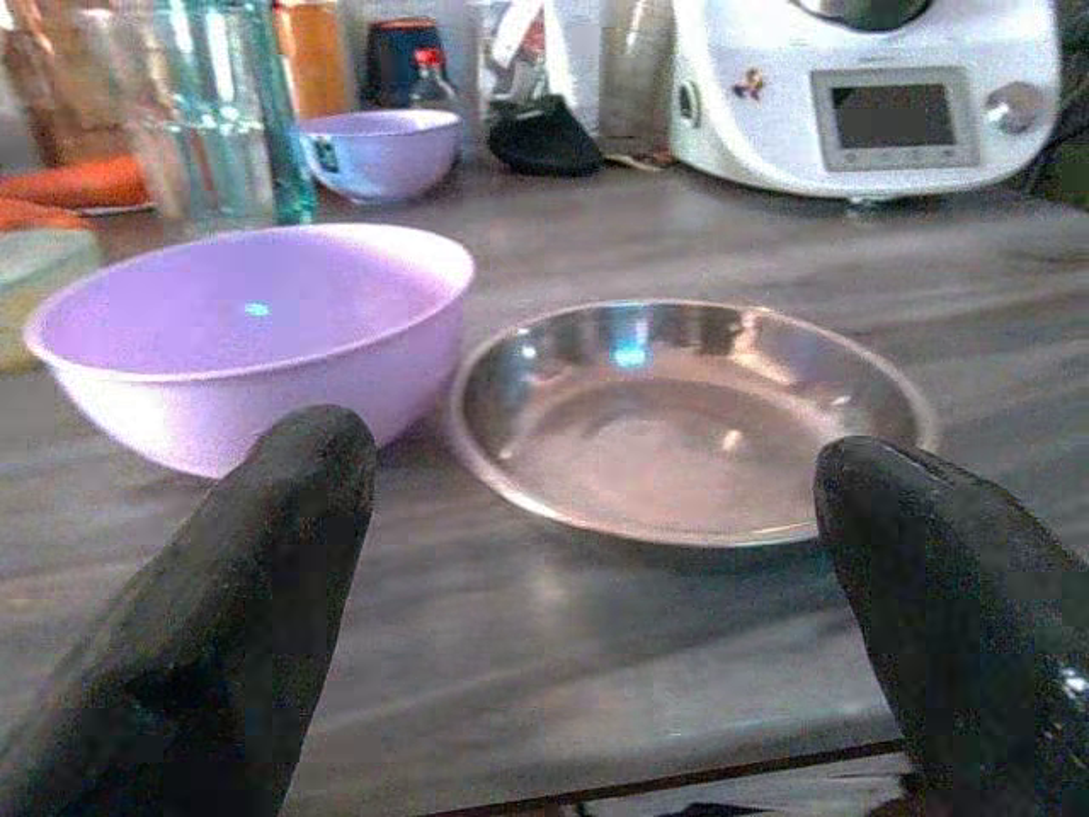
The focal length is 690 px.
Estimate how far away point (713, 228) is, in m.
0.50
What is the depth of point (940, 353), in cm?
31.8
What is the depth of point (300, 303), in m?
0.29
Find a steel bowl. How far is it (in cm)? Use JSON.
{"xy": [649, 421], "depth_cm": 26.4}
